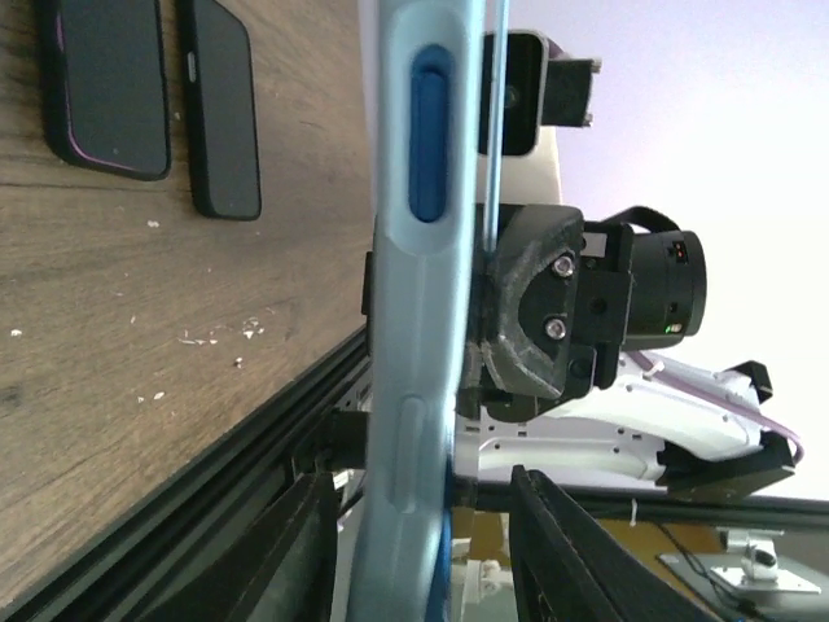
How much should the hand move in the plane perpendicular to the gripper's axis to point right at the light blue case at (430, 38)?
1 millimetre to the right, then 77 millimetres up
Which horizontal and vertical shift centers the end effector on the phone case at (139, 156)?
157 millimetres to the left, then 34 millimetres up
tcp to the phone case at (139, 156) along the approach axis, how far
around 219 millimetres
